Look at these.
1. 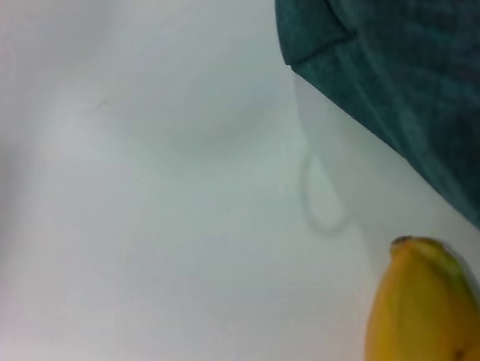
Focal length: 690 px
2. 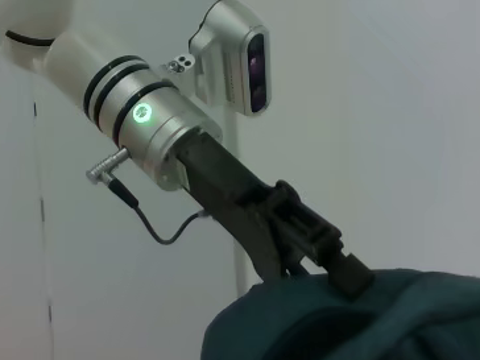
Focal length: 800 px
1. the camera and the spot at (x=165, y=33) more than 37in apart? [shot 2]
yep
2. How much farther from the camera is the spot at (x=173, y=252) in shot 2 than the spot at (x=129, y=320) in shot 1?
50.4in
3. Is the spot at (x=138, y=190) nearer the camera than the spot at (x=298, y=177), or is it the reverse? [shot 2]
the spot at (x=298, y=177)
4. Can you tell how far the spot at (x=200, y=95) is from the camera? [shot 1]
approximately 9.1in
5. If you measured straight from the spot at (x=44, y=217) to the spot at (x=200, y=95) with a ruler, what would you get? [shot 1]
approximately 2.5in
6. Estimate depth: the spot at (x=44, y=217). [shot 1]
approximately 9.0in
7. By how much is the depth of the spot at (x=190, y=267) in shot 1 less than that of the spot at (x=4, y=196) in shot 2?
48.0in
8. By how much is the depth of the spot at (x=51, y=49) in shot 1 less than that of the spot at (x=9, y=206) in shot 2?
47.6in
